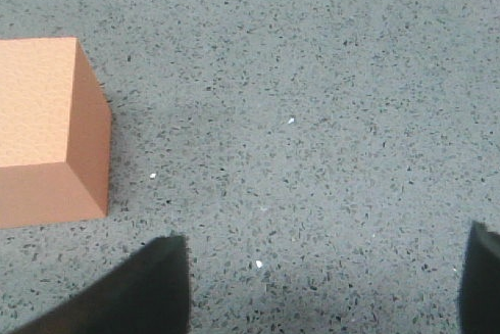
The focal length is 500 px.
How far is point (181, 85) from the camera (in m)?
0.282
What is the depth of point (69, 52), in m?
0.212
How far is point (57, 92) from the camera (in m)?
0.202
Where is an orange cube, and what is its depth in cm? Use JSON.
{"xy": [53, 108], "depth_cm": 19.8}
